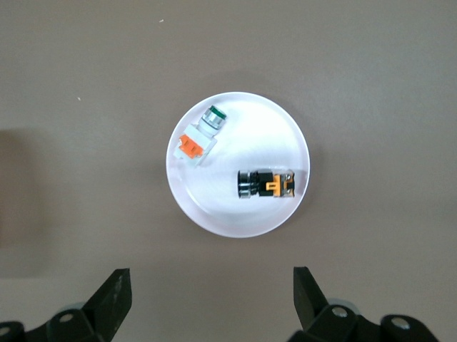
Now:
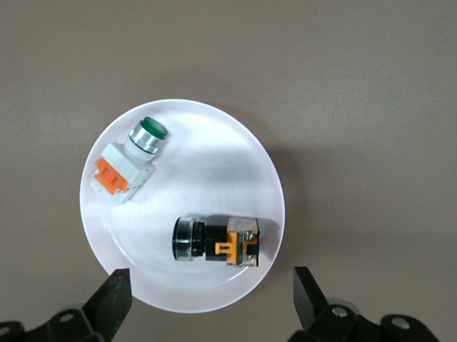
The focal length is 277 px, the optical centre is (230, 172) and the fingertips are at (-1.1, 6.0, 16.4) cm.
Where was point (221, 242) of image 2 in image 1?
[269, 182]
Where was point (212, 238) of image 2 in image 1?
[264, 179]
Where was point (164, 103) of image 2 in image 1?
[224, 95]
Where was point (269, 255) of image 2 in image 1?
[300, 192]
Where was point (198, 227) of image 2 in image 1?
[253, 175]
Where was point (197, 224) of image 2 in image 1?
[252, 173]
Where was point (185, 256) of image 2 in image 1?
[246, 194]
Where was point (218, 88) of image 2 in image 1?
[260, 83]
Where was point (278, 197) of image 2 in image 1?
[305, 153]
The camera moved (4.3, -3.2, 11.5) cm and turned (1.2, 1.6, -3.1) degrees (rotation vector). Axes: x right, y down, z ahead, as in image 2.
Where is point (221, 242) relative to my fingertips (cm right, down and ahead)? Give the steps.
Match in image 1: (269, 182)
Lens distortion: small
Without the rotation = (269, 182) rotated by (-1.2, -1.6, 3.1) degrees = (260, 190)
Shift in y = 190 - 242 = -52 px
Pixels from centre = 190 - 172 = 18 px
Depth = (focal length * move down - pixels from centre * move ahead) / shift = (277 * (-3.2) - 18 * 11.5) / (-52) = (-886.4 - 207) / (-52) = -1093.4 / (-52) = 21.0 cm
Right of the camera = (x - centre x) * depth / focal length = (221 - 230) * 21.0 / 277 = -0.7 cm
Down from the camera = (y - centre y) * depth / focal length = (242 - 172) * 21.0 / 277 = 5.3 cm
From the fingertips = (right, down, depth) - fingertips = (-0.7, 5.3, 21.0) - (-1.1, 6.0, 16.4) = (0.4, -0.7, 4.6) cm
Between the fingers? no
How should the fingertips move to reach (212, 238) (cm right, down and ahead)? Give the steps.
Match in image 1: (264, 179)
Lens distortion: small
Without the rotation = (264, 179) rotated by (-1.2, -1.6, 3.1) degrees = (256, 186)
Shift in y = 186 - 238 = -52 px
Pixels from centre = 186 - 172 = 14 px
Depth = (focal length * move down - pixels from centre * move ahead) / shift = (277 * (-3.2) - 14 * 11.5) / (-52) = (-886.4 - 161) / (-52) = -1047.4 / (-52) = 20.1 cm
Right of the camera = (x - centre x) * depth / focal length = (212 - 230) * 20.1 / 277 = -1.3 cm
Down from the camera = (y - centre y) * depth / focal length = (238 - 172) * 20.1 / 277 = 4.8 cm
From the fingertips = (right, down, depth) - fingertips = (-1.3, 4.8, 20.1) - (-1.1, 6.0, 16.4) = (-0.2, -1.2, 3.7) cm
Between the fingers? no
